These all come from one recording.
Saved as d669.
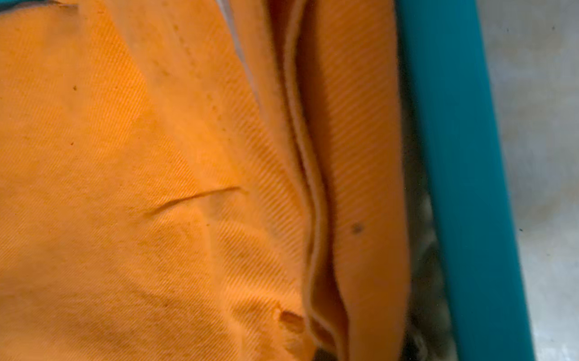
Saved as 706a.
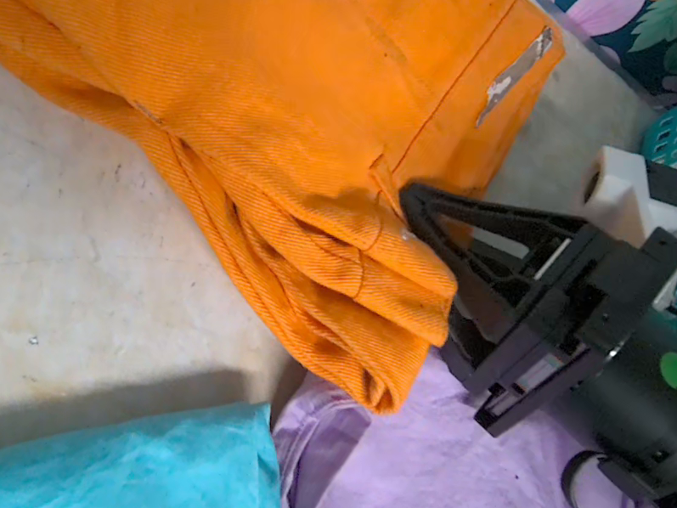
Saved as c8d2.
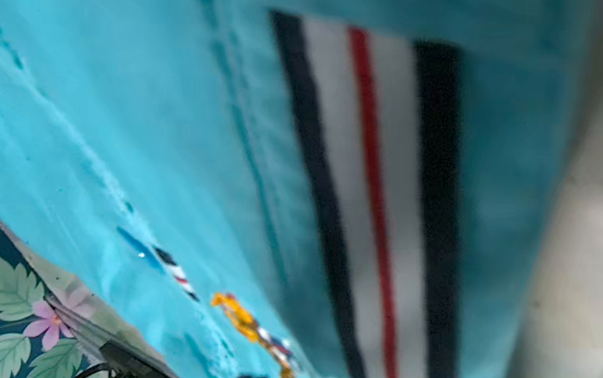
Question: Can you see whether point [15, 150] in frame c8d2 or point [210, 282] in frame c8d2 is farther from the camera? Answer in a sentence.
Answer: Seen from the camera, of point [15, 150] in frame c8d2 and point [210, 282] in frame c8d2 the further one is point [15, 150] in frame c8d2.

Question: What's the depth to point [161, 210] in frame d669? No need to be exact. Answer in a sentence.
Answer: Point [161, 210] in frame d669 appears at a camera distance of 176 mm.

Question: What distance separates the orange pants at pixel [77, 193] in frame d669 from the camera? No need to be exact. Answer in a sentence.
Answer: Looking through the camera, the orange pants at pixel [77, 193] in frame d669 is about 202 mm away.

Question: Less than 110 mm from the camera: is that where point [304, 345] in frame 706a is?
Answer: no

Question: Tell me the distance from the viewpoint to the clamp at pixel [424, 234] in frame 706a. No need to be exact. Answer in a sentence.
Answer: The clamp at pixel [424, 234] in frame 706a appears at a camera distance of 259 mm.

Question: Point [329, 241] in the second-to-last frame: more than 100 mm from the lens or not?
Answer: yes

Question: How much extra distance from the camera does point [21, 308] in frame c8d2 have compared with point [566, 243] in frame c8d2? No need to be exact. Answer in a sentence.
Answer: Behind point [566, 243] in frame c8d2, at a greater camera distance, sits point [21, 308] in frame c8d2, by 670 mm.

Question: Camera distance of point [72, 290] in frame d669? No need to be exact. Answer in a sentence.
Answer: The camera sees point [72, 290] in frame d669 at a depth of 206 mm.

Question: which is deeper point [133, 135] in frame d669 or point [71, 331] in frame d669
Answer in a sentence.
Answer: Between point [71, 331] in frame d669 and point [133, 135] in frame d669, the one that lies farther from the camera is point [71, 331] in frame d669.

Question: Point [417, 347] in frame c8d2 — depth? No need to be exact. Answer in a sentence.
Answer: The z-distance from the camera to point [417, 347] in frame c8d2 is 105 mm.

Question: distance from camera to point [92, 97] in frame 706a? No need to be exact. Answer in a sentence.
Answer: Relative to the camera, point [92, 97] in frame 706a sits at a depth of 198 mm.

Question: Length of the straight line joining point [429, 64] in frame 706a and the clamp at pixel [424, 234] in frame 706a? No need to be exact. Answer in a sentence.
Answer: The segment joining point [429, 64] in frame 706a and the clamp at pixel [424, 234] in frame 706a has a length of 83 mm.

